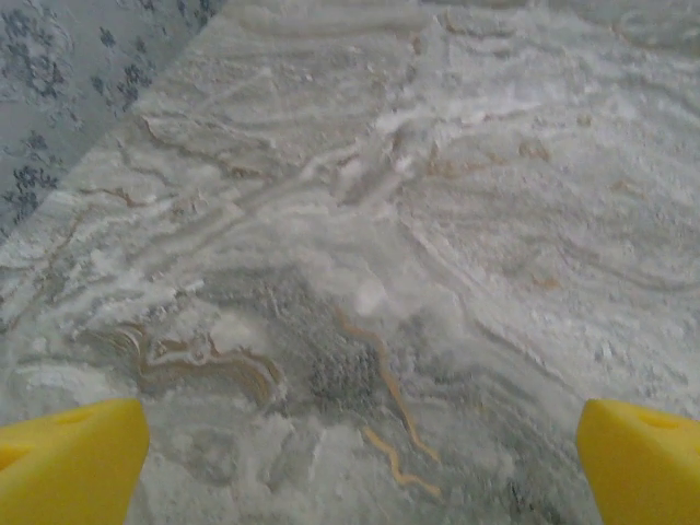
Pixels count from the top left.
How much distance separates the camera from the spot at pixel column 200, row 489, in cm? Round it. 13 centimeters
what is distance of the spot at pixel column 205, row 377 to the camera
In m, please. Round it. 0.15 meters
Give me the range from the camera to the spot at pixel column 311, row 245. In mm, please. 184 millimeters
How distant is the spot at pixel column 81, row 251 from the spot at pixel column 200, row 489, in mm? 127 millimeters
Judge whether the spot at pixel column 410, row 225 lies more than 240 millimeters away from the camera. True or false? False
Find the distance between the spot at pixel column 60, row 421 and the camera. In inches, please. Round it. 3 inches
